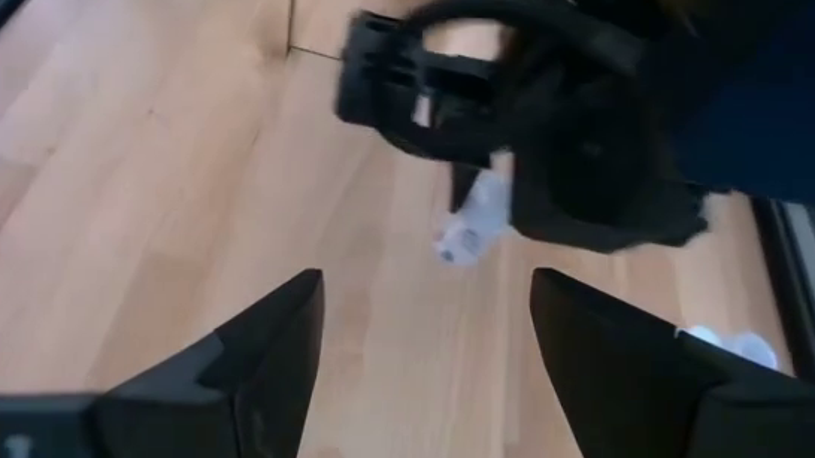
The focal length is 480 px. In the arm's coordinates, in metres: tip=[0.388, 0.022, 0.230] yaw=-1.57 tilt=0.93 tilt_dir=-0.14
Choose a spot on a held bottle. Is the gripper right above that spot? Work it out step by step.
Held bottle: at (472, 226)
Spot straight below the gripper: (339, 421)
Error right in the image ≈ 0.066 m
Error up in the image ≈ 0.101 m
Image right, in the arm's axes = (cos(yaw), sin(yaw)) = (cos(-1.57), sin(-1.57)) = (0.001, -1.000)
Image up, in the arm's axes = (-sin(yaw), cos(yaw)) = (1.000, 0.001)
Move = error right × image right + error up × image up = 0.066 × (0.001, -1.000) + 0.101 × (1.000, 0.001) = (0.101, -0.066) m
Target = tip + move = (0.388, 0.022) + (0.101, -0.066) = (0.489, -0.044) m
Length of the move = √(0.101² + (-0.066)²) = 0.121 m
Lined up (within 0.02 m)? 0.121 ≥ 0.02, so no
